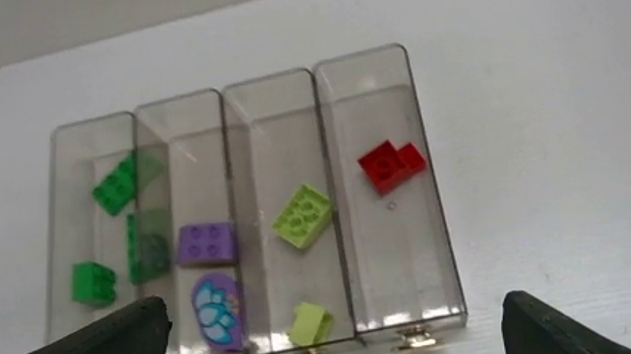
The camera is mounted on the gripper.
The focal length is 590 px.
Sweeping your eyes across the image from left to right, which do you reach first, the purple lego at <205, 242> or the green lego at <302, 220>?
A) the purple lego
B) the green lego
A) the purple lego

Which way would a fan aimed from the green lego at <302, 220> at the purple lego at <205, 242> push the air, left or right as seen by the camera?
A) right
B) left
B) left

